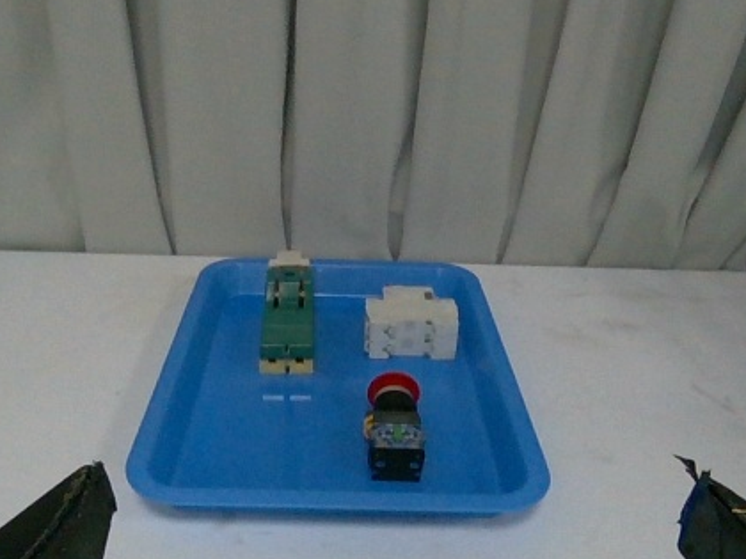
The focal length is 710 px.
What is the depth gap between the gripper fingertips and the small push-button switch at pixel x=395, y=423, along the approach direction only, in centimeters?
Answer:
30.1 centimeters.
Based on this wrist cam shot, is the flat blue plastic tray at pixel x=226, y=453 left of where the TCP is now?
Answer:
Yes.
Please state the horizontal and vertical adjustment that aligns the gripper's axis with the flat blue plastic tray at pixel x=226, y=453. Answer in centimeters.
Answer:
Left by 7.7 centimeters, then down by 25.9 centimeters.
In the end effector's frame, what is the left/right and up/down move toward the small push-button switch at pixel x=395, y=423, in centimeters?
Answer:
Right by 3.9 centimeters, then down by 22.7 centimeters.
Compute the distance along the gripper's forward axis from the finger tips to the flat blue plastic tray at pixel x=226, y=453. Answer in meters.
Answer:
0.309 meters.
